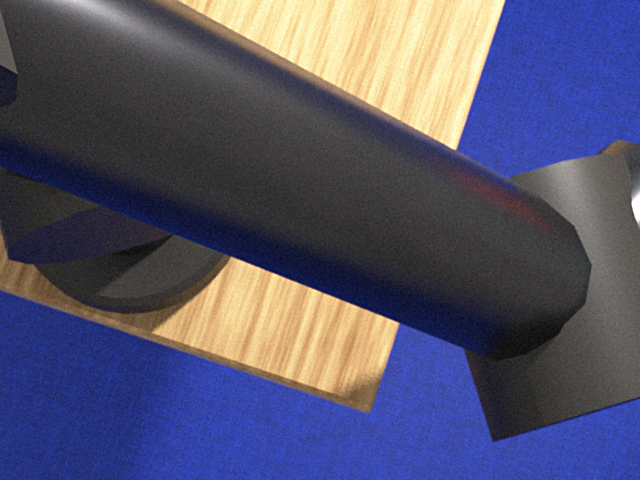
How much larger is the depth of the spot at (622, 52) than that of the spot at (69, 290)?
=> 92.1cm
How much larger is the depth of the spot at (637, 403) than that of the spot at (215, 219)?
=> 111.7cm
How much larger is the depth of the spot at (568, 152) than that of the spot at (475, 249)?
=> 110.0cm
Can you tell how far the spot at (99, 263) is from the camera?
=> 76.5cm
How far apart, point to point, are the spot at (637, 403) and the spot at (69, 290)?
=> 98.5cm
